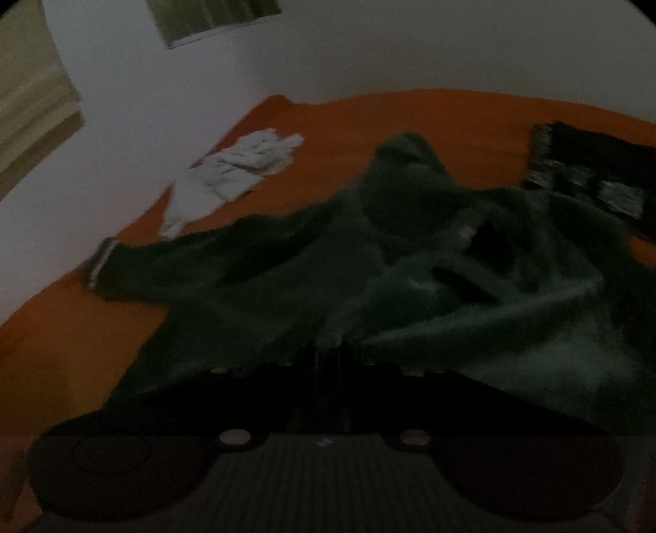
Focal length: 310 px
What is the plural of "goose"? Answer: Geese
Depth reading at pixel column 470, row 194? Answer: 26.3 centimetres
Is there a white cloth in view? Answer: Yes, a crumpled white cloth lies near the wall.
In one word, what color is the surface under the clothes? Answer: Orange
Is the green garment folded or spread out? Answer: Spread out and rumpled
